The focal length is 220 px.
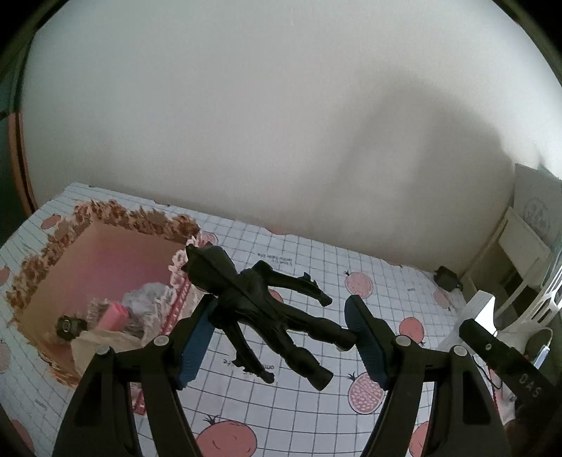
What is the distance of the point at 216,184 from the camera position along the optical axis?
493 millimetres

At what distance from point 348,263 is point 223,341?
0.30m

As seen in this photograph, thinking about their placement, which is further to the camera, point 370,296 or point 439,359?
point 370,296

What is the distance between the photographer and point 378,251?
0.54 meters

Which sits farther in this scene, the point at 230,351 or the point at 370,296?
the point at 370,296

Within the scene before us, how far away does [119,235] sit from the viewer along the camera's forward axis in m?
0.28

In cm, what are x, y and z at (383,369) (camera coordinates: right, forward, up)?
(3.7, 6.1, -4.6)

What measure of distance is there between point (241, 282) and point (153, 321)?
4.45 inches

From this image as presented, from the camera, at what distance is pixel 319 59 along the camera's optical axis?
300mm

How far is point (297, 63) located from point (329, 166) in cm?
23.2

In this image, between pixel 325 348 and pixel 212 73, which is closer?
pixel 325 348

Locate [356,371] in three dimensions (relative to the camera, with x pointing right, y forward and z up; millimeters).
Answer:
(113, 262, -191)

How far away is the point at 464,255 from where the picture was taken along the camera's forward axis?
505 mm

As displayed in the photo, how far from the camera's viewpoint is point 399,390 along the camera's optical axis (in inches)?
1.84

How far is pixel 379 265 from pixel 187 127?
0.55 meters

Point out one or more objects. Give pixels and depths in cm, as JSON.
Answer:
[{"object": "plain pale wall", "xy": [281, 123], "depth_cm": 39.3}, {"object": "open floral box", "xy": [105, 253], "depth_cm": 30.6}]

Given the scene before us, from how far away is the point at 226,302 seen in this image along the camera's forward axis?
0.10 metres

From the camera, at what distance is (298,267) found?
0.41 meters
